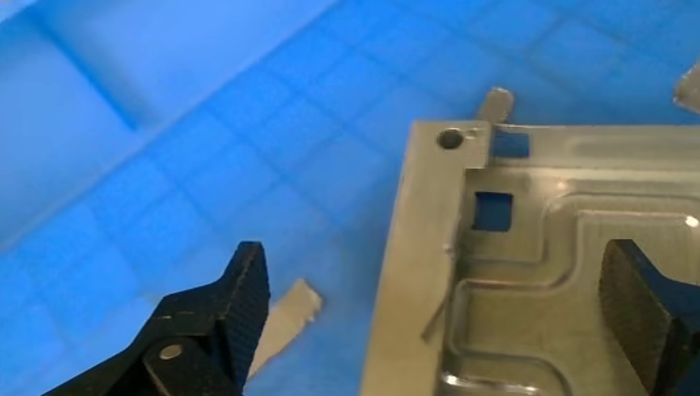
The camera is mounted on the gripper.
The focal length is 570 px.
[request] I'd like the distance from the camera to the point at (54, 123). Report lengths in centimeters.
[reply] approximately 21.6 cm
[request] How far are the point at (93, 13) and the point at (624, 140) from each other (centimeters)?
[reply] approximately 18.2 cm
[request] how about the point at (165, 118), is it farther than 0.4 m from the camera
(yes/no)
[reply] no
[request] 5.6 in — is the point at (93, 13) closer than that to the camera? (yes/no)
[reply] no
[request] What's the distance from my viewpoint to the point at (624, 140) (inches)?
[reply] approximately 6.7 in
